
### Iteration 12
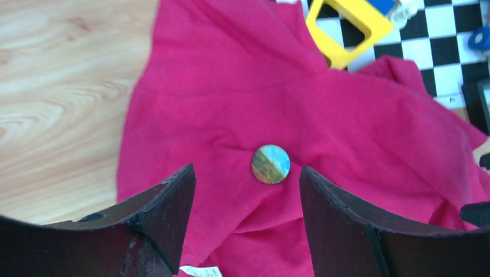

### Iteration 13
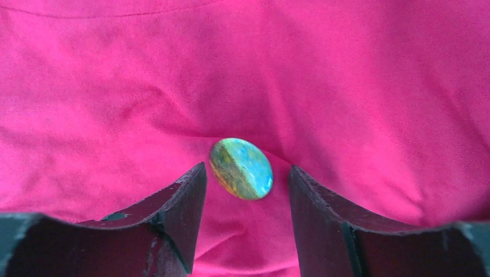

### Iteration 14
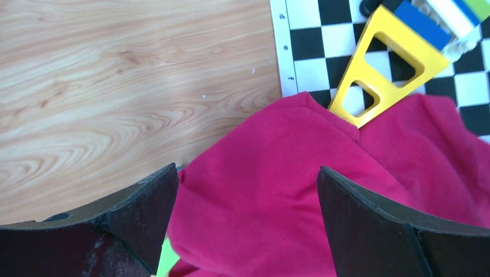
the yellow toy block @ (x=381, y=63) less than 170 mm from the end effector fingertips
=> No
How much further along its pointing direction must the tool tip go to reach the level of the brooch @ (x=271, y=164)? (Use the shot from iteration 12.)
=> The fingertips would come level with the brooch @ (x=271, y=164) after a forward move of 73 mm.
